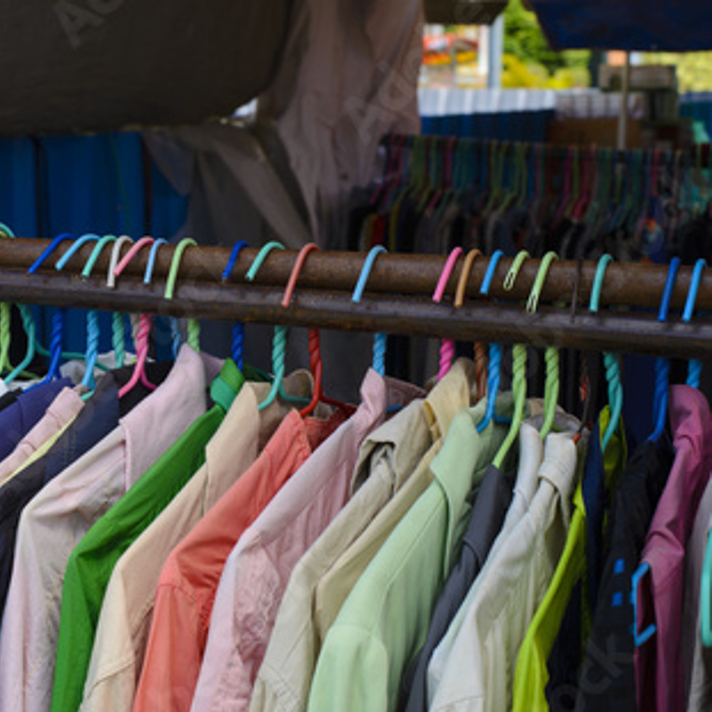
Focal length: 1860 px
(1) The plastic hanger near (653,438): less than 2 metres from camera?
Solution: Yes
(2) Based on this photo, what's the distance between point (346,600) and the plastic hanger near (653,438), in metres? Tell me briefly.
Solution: Looks like 0.27 metres.
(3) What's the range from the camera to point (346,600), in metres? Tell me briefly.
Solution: Around 1.25 metres.
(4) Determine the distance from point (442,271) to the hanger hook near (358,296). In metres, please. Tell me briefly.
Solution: roughly 0.07 metres
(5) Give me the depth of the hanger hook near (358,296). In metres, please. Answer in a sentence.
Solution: The camera is 1.38 metres from the hanger hook near (358,296).
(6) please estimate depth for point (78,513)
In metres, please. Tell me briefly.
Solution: 1.39 metres from the camera.
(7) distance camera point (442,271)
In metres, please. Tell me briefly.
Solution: About 1.36 metres.
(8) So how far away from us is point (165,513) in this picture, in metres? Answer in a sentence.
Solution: I'd say 1.36 metres.
